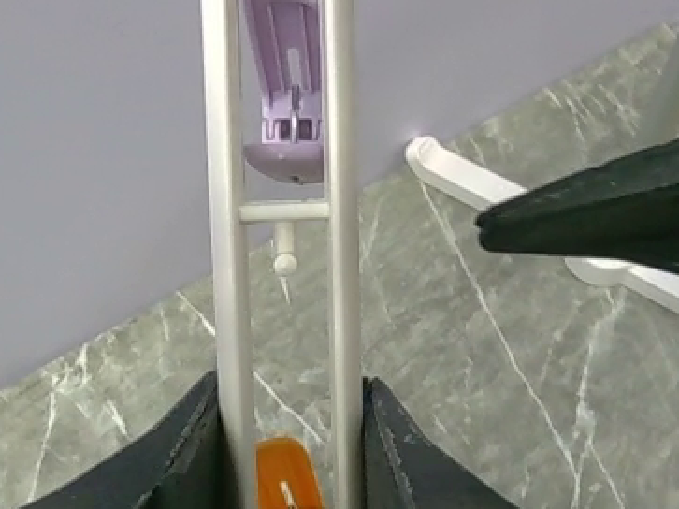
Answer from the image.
**Question:** Depth-wise, point (597, 23) or point (678, 115): which comes first?
**Answer:** Point (678, 115), I think.

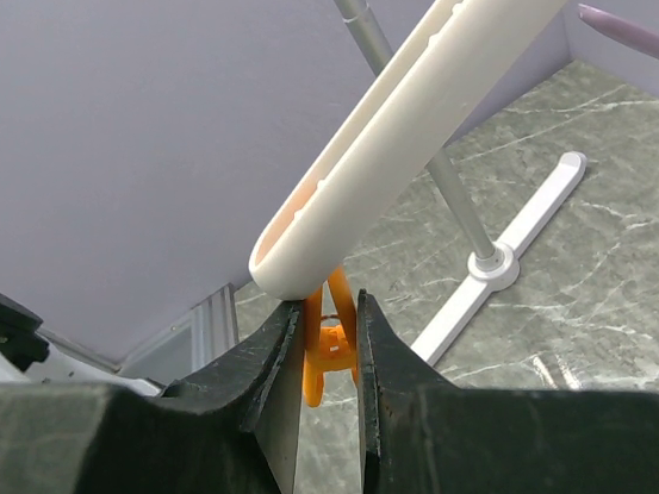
**Question:** Depth-wise, point (275, 348) or point (185, 342): which comes first?
**Answer:** Point (275, 348), I think.

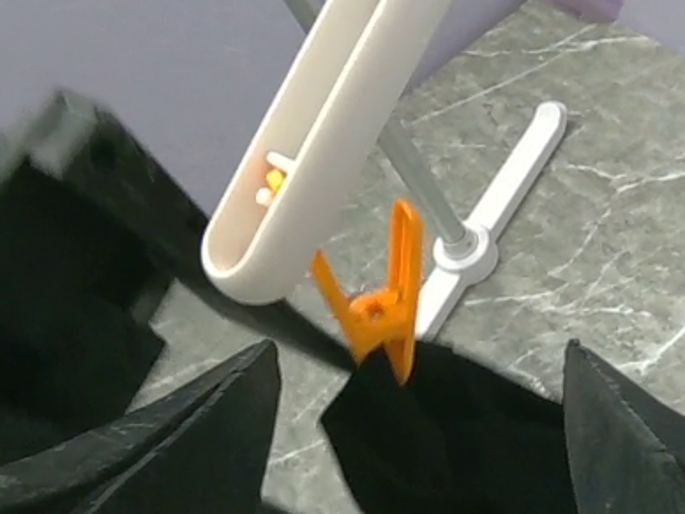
**Question:** Depth-wise, point (200, 175) or point (410, 39): which comes first?
**Answer:** Point (410, 39), I think.

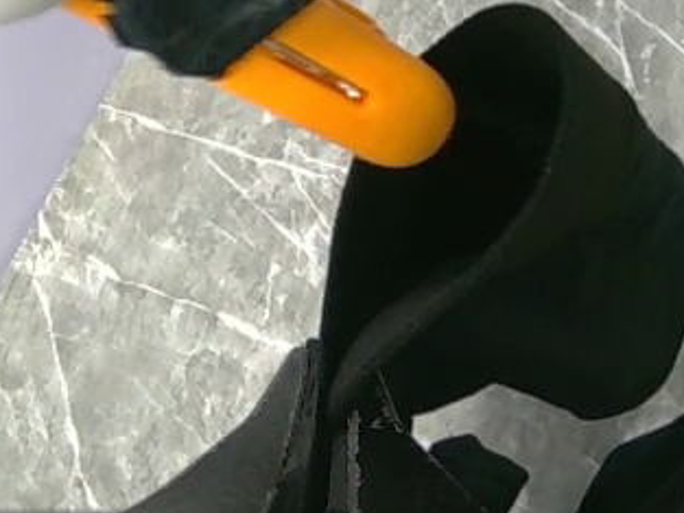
**Question:** Depth-wise, point (51, 439) or point (405, 114): which comes first?
**Answer:** Point (405, 114), I think.

